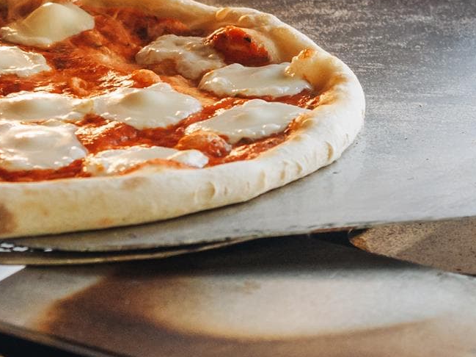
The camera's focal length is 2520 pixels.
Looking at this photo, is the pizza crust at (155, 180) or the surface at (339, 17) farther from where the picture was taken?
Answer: The surface at (339, 17)
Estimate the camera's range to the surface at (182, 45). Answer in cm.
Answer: 181.9 cm
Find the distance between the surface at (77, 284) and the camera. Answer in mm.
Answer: 1462 mm
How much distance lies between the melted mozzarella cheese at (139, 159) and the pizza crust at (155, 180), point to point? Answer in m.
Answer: 0.077 m
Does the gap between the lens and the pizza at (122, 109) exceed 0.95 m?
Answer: Yes
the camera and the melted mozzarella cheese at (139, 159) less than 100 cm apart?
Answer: No
